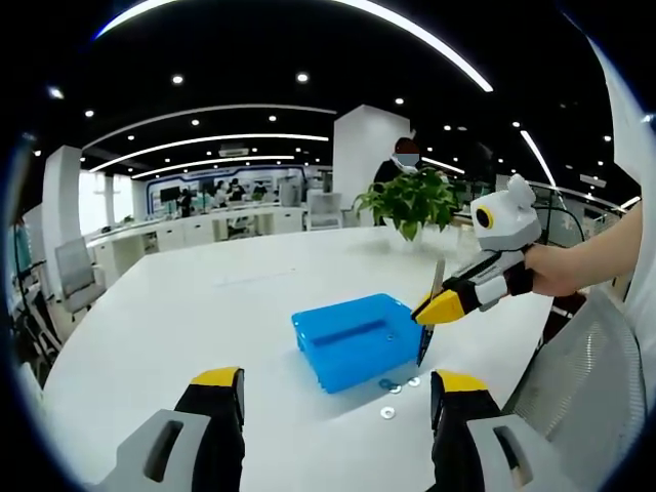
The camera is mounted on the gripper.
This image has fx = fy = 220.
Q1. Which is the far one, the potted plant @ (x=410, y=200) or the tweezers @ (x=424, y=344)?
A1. Probably the potted plant.

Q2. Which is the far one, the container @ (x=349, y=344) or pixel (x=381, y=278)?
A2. Probably pixel (x=381, y=278).

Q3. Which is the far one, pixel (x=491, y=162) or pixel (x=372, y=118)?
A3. Probably pixel (x=372, y=118).

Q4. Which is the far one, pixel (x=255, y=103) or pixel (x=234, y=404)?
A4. Probably pixel (x=255, y=103).

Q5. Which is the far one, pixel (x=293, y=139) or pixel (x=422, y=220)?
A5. Probably pixel (x=293, y=139).

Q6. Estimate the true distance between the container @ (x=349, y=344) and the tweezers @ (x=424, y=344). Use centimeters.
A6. The distance is about 13 cm.

